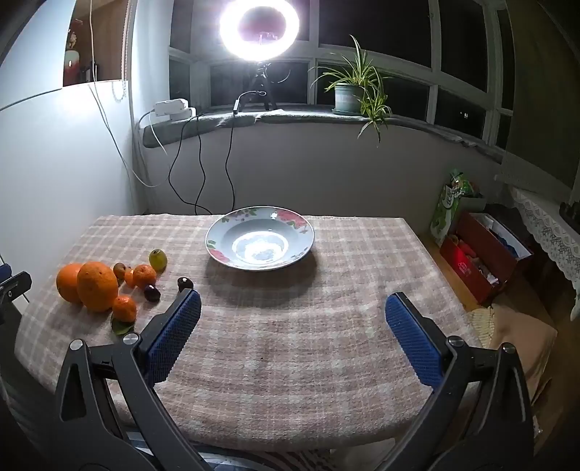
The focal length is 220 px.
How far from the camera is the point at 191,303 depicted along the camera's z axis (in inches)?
3.80

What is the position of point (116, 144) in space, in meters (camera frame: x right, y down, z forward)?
(-0.576, -0.278, 0.527)

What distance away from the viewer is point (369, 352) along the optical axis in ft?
0.707

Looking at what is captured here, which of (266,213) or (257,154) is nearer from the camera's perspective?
(266,213)

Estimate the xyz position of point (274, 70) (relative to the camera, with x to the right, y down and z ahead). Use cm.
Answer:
(-11.0, -100.5, 116.0)

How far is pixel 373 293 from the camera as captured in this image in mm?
296

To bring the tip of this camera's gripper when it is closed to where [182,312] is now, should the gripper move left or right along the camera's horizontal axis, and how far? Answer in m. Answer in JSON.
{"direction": "left", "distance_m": 0.049}

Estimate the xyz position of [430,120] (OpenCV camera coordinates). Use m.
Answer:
(1.013, -0.790, 1.263)

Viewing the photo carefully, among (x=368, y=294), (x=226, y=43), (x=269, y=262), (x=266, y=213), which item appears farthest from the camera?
(x=226, y=43)

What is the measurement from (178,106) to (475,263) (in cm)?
115.7

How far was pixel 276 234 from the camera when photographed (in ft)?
1.318

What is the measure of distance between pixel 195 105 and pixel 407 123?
1.219 metres

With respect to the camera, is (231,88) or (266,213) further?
(231,88)

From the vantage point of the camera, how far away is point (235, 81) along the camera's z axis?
120.4 cm

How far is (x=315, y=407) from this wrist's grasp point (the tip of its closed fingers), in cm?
14.4

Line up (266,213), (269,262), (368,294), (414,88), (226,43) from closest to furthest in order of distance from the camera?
(368,294) → (269,262) → (266,213) → (226,43) → (414,88)

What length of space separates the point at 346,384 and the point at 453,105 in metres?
1.915

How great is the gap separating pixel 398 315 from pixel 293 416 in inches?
6.31

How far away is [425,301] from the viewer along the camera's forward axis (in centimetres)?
27.0

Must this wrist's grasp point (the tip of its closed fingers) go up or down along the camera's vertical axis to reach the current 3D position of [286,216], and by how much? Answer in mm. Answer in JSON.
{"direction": "up", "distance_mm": 60}

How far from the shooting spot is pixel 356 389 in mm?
179

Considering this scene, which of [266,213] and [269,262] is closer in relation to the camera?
[269,262]

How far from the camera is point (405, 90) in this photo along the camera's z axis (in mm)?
1186

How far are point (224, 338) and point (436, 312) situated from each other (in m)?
0.286

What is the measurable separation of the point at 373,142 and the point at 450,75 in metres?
1.292

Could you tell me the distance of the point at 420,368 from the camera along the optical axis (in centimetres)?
6.4

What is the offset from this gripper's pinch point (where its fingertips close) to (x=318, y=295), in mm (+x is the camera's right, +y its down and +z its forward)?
(36, 56, 167)
